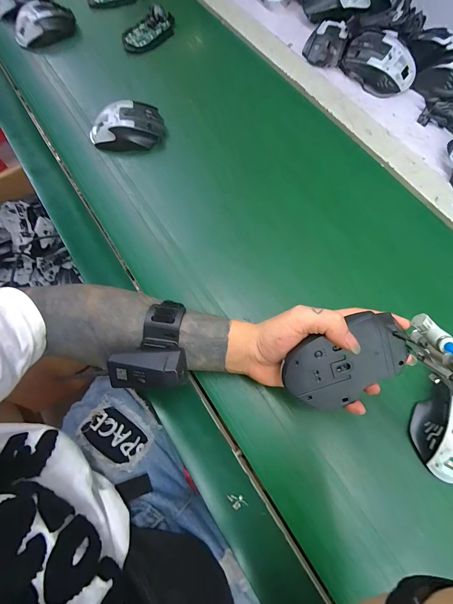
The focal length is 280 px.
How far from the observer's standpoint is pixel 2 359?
9.73 inches

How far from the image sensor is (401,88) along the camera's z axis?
0.466 m

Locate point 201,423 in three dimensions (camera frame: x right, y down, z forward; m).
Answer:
(-0.028, 0.135, 0.319)

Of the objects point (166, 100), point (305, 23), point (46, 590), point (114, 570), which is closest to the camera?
point (46, 590)

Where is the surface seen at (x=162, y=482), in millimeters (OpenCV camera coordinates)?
(-97, 273, 436)

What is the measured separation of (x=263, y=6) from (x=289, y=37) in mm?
107

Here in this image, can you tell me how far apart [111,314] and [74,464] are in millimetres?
184

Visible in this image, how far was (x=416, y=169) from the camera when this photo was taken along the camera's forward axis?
420 mm

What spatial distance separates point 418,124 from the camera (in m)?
0.453

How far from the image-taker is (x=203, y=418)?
31.9cm

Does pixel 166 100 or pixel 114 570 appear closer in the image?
pixel 114 570

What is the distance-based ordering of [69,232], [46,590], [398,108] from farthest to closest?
[398,108] > [69,232] > [46,590]

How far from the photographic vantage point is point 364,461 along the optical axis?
0.307m

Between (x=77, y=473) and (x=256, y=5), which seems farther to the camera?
(x=256, y=5)

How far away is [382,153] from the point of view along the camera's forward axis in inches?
16.89

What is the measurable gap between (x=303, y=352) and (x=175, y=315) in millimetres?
127

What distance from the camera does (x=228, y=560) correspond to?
0.391 meters

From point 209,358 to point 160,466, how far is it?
266mm

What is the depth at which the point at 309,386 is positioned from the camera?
26.1 cm

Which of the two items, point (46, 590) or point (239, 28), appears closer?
point (46, 590)

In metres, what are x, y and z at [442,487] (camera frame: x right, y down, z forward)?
(0.220, 0.189, 0.291)

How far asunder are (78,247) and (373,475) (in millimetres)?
462

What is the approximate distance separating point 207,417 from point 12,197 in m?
0.645
